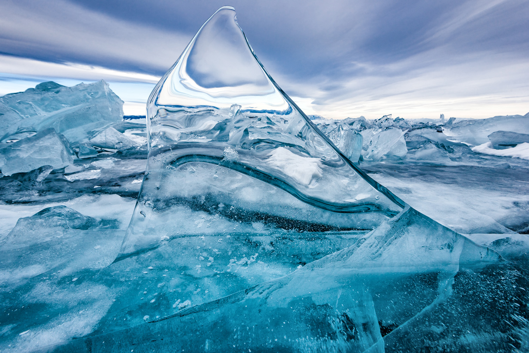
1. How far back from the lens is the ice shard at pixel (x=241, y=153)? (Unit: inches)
24.1
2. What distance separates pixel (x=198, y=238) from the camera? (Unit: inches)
20.8
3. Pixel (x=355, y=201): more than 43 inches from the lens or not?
no
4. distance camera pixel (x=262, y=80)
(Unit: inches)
22.8
